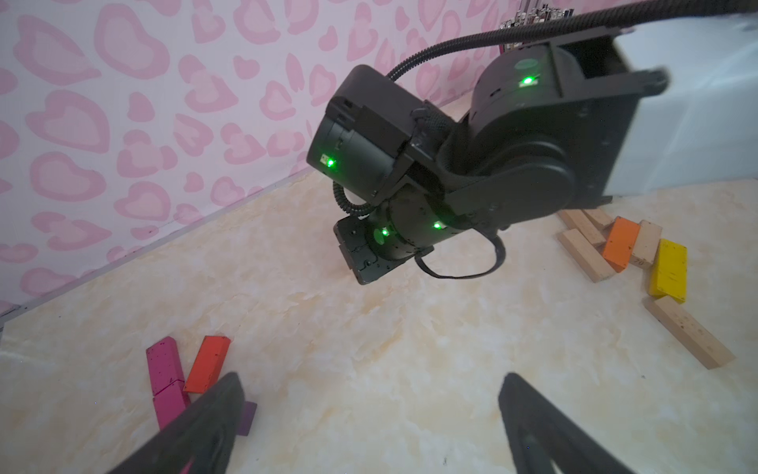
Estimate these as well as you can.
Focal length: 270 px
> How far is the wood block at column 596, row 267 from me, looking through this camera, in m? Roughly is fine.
0.36m
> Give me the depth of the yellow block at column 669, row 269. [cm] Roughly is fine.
34cm
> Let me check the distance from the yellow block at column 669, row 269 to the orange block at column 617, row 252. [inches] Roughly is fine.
2in
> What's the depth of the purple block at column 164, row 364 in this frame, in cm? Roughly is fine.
33cm
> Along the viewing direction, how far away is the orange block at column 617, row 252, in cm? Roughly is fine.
36cm
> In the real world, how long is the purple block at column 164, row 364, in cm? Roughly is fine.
6cm
